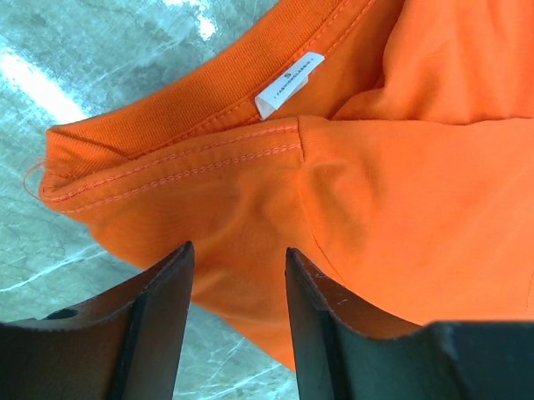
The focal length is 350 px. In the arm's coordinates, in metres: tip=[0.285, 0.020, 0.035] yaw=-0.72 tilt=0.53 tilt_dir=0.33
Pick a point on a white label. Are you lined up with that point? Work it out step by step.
White label: at (293, 79)
Spot straight below the gripper: (229, 234)
Gap right in the picture ~ 0.026 m
Gap up in the picture ~ 0.071 m
Picture right, in the arm's axes = (cos(yaw), sin(yaw)) = (cos(-0.72), sin(-0.72)) = (0.752, -0.659)
Picture up, in the arm's axes = (-sin(yaw), cos(yaw)) = (0.659, 0.752)
Move = gap right * picture right + gap up * picture up = 0.026 * (0.752, -0.659) + 0.071 * (0.659, 0.752) = (0.066, 0.036) m
Goal = tip + move = (0.285, 0.020) + (0.066, 0.036) = (0.351, 0.056) m
Distance to move = sqrt(0.066**2 + 0.036**2) = 0.075 m
Lined up (within 0.02 m)? 0.075 >= 0.02, so no
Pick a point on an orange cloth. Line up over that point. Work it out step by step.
Orange cloth: at (393, 170)
Spot straight below the gripper: (229, 234)
Gap right in the picture ~ 0.080 m
Gap up in the picture ~ 0.029 m
Picture right, in the arm's axes = (cos(yaw), sin(yaw)) = (cos(-0.72), sin(-0.72)) = (0.752, -0.659)
Picture up, in the arm's axes = (-sin(yaw), cos(yaw)) = (0.659, 0.752)
Move = gap right * picture right + gap up * picture up = 0.080 * (0.752, -0.659) + 0.029 * (0.659, 0.752) = (0.079, -0.031) m
Goal = tip + move = (0.285, 0.020) + (0.079, -0.031) = (0.364, -0.011) m
Distance to move = sqrt(0.079**2 + (-0.031)**2) = 0.085 m
Already lined up (within 0.02 m)? 0.085 >= 0.02, so no
